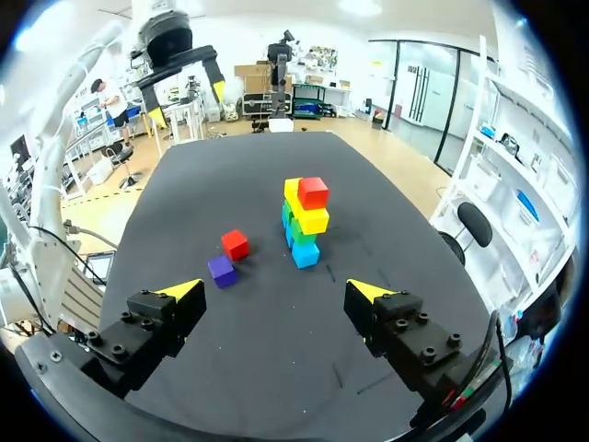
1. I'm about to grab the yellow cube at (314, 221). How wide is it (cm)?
About 3.6 cm.
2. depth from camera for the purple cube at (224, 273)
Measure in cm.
About 23.6 cm.
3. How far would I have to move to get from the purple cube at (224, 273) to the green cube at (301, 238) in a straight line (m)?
About 0.114 m.
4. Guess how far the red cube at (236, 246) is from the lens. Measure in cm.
About 27.1 cm.
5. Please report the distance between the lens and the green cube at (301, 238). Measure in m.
About 0.266 m.
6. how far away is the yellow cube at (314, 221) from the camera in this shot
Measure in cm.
About 23.9 cm.
